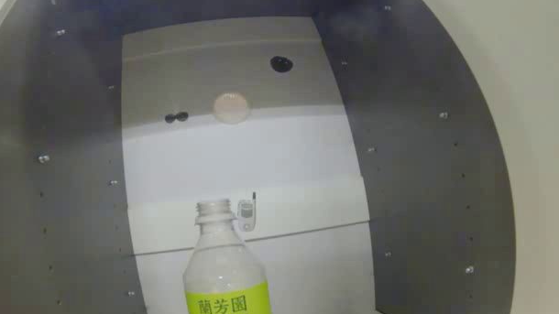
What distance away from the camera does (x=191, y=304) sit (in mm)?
174

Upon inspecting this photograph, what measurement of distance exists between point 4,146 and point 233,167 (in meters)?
0.331

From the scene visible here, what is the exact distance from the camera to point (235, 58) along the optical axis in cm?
50.8

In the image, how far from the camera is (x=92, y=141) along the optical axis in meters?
0.304

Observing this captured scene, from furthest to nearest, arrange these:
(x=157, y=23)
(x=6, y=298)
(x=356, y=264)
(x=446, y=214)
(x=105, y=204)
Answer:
(x=157, y=23) → (x=356, y=264) → (x=105, y=204) → (x=446, y=214) → (x=6, y=298)

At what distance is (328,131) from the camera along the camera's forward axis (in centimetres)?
49.0

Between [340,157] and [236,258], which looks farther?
[340,157]

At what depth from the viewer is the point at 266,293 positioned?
18.7 cm

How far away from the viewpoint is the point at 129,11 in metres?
0.416

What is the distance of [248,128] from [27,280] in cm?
38.9

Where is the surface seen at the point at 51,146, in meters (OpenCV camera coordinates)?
(-0.202, -0.022, 0.208)

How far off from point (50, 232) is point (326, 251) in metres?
0.380

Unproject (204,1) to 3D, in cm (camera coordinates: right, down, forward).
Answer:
(-11.5, -33.0, 45.2)

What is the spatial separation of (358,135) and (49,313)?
47.6 cm

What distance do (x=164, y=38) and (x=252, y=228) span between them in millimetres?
435

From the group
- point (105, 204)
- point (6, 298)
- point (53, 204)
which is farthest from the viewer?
point (105, 204)

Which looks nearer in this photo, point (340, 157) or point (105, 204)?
point (105, 204)

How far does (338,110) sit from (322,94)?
0.042m

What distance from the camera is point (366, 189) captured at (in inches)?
18.06

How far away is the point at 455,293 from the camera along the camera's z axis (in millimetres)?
238

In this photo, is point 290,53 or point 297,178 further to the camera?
point 290,53

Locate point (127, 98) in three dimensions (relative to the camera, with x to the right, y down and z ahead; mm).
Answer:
(-253, -127, 451)

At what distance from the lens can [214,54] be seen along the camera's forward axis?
50.4cm
